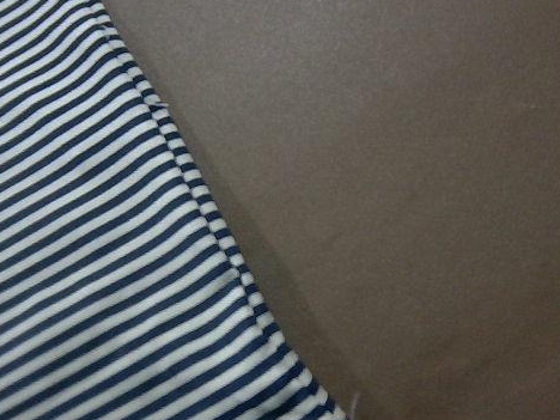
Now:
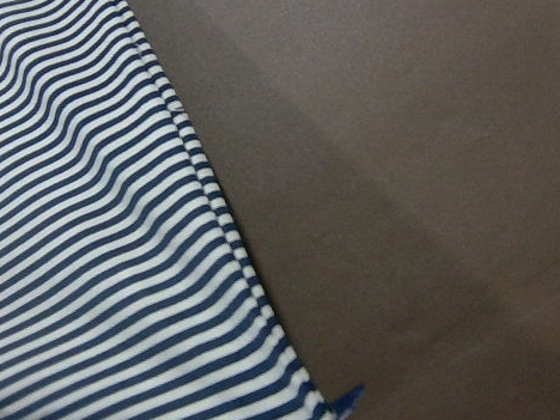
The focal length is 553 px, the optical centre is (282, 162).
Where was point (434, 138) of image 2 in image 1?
[468, 113]
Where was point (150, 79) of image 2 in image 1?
[113, 51]
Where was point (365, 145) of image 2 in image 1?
[382, 125]
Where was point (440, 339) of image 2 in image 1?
[489, 365]
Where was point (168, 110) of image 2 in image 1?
[136, 87]
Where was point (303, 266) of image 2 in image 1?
[309, 277]
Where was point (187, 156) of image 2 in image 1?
[160, 141]
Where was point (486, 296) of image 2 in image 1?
[544, 308]
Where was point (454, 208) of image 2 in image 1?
[497, 199]
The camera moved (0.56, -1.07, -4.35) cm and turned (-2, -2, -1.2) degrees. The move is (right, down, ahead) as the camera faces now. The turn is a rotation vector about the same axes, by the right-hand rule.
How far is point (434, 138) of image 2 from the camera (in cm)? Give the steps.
Same point in image 1: (468, 113)
Lens distortion: small
With the camera's turn undone = (468, 113) rotated by (2, 2, 1.2) degrees = (492, 97)
Disparity in x = 492 − 434 = 58 px
Pixels from centre = 492 − 282 = 210 px
Depth = (focal length × move right − pixels from centre × move ahead) ÷ disparity = (553 × 0.56 − 210 × (-4.35)) ÷ 58 = (309.68 − (-913.5)) ÷ 58 = 1223.18 ÷ 58 = 21.1 cm
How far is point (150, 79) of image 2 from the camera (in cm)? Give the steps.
Same point in image 1: (113, 51)
Lens distortion: small
With the camera's turn undone = (113, 51) rotated by (2, 2, 1.2) degrees = (135, 29)
Disparity in y = 29 − 79 = -50 px
Pixels from centre = 29 − 162 = -133 px
Depth = (focal length × move down − pixels from centre × move ahead) ÷ disparity = (553 × (-1.07) − (-133) × (-4.35)) ÷ (-50) = (-591.71 − 578.55) ÷ (-50) = -1170.26 ÷ (-50) = 23.4 cm
